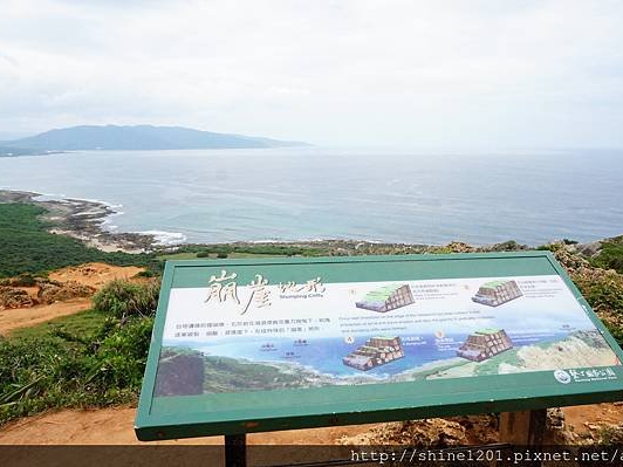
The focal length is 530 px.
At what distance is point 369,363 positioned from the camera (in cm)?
261

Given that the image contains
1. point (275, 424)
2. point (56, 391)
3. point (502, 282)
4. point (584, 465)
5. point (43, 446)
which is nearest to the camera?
point (275, 424)

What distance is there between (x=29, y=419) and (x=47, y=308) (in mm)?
9096

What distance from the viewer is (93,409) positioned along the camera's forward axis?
5233 millimetres

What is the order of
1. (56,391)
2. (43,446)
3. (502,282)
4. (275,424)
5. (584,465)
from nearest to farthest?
1. (275,424)
2. (502,282)
3. (584,465)
4. (43,446)
5. (56,391)

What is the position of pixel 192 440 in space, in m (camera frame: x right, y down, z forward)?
(-0.98, 1.71, 4.42)

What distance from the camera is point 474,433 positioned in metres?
4.18

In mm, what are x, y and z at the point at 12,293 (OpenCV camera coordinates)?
(-8115, 1623, 14663)

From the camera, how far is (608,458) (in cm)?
377

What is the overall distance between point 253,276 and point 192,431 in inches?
38.0

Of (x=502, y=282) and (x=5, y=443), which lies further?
(x=5, y=443)

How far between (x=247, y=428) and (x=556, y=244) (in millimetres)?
9638

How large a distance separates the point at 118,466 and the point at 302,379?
244 cm

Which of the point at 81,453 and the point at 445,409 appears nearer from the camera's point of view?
the point at 445,409

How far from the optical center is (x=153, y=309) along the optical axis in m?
10.6

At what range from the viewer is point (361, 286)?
9.93 feet

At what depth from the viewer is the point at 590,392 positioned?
2577mm

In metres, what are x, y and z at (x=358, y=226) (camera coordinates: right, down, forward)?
(3.77, -0.55, 42.23)

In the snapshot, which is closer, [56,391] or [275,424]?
[275,424]

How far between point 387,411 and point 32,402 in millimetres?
4298

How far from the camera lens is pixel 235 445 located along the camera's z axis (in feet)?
8.89

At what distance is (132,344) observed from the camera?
6.34m

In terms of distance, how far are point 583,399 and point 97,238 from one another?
116 feet
